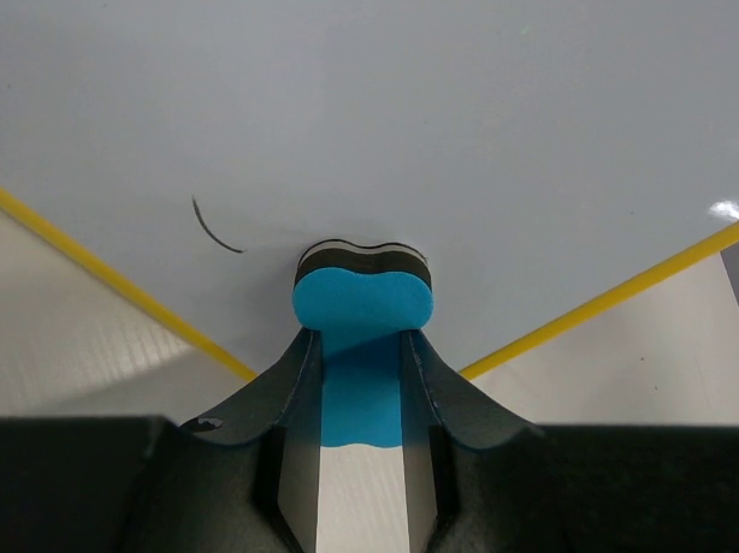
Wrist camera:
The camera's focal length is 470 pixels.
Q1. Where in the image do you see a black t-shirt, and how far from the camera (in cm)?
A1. I don't see the black t-shirt anywhere in the frame.

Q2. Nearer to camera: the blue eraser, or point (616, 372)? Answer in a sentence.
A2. From the camera's viewpoint, the closer of the blue eraser and point (616, 372) is the blue eraser.

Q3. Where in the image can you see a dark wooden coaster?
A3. No dark wooden coaster in view, so I can't say.

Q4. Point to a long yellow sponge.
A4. I don't see the long yellow sponge anywhere in the frame.

